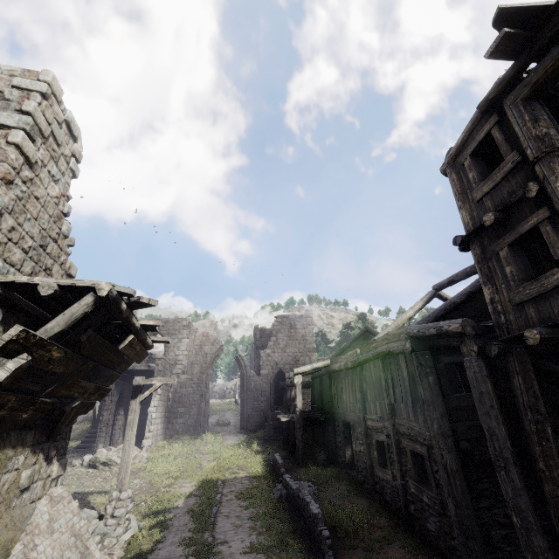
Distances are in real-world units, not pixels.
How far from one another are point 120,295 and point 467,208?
350 inches

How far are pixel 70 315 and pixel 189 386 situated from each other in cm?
2368

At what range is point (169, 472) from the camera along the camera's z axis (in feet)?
49.0

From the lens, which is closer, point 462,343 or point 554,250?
point 554,250

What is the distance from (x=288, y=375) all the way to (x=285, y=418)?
4.75 m

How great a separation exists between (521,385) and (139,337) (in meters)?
9.44

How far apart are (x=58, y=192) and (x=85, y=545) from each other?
907 centimetres

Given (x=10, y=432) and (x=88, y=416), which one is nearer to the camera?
(x=10, y=432)

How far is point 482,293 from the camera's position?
33.0 ft

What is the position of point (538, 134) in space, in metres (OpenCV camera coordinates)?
(5.24, -2.95, 5.66)

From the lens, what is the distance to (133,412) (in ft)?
33.1

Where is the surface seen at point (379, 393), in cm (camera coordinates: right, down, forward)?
(398, 453, 1111)

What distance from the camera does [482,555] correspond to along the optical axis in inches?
251

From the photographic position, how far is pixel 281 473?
40.8ft

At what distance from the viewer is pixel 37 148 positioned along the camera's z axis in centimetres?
618

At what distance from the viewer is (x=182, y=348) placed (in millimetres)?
27250

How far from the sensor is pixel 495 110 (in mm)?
6883

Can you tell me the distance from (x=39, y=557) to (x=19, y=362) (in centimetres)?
581

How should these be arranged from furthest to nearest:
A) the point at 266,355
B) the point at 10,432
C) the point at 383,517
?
the point at 266,355 > the point at 383,517 > the point at 10,432

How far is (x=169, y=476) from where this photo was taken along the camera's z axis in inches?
568

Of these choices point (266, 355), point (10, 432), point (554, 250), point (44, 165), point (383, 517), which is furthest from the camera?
point (266, 355)

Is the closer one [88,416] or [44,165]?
[44,165]

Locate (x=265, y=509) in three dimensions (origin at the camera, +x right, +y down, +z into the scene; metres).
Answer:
(-0.51, 8.20, 9.96)
